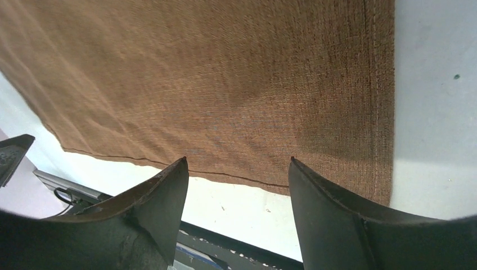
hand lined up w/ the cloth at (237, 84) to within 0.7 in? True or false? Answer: False.
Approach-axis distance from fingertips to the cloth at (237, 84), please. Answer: Still 3.8 cm.
